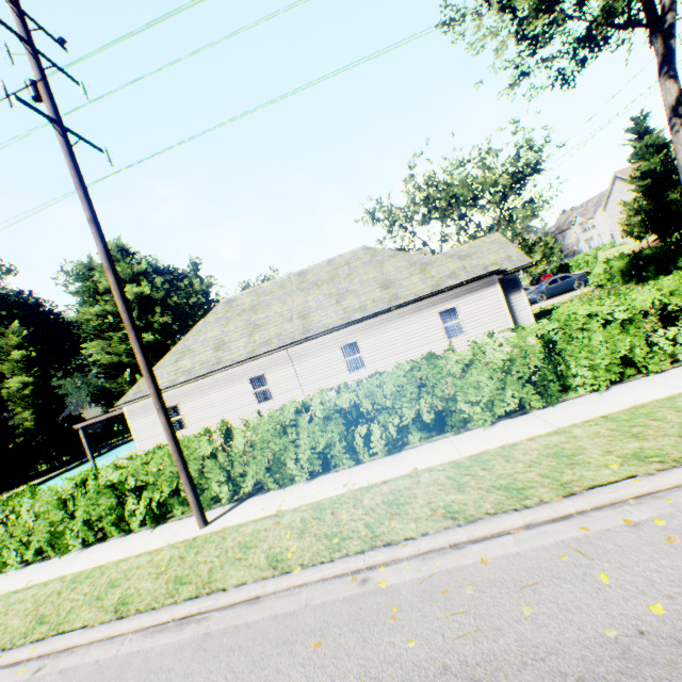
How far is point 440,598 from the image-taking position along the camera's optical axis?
11.8 feet

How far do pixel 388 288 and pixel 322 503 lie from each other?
12769mm

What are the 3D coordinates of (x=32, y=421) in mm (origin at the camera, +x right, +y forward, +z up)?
(-33417, 36938, -8715)

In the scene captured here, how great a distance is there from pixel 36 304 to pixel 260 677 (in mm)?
66750

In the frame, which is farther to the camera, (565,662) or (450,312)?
(450,312)

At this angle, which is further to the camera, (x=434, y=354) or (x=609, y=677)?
(x=434, y=354)

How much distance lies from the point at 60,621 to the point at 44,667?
90cm

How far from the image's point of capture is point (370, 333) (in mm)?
16750

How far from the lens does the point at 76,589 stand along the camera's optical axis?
646 cm

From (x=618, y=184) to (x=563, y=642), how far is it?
7134cm

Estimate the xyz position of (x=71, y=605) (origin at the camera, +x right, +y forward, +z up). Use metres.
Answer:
(-4.68, 5.93, -4.60)

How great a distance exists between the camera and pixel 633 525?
12.0 feet

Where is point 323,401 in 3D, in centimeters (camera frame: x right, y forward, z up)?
(-40, 781, -138)

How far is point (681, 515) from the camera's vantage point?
358 cm

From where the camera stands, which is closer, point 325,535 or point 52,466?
point 325,535

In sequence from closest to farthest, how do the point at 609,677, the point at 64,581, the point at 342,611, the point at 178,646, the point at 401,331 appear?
1. the point at 609,677
2. the point at 342,611
3. the point at 178,646
4. the point at 64,581
5. the point at 401,331

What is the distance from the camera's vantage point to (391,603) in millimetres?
3764

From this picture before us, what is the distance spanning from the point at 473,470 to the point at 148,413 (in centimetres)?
1780

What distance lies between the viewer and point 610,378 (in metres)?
7.60

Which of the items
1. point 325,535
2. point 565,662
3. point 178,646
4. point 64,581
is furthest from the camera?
point 64,581

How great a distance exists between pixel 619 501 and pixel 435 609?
8.39 ft

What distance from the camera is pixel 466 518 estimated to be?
4.55 metres

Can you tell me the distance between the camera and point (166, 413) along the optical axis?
721 centimetres
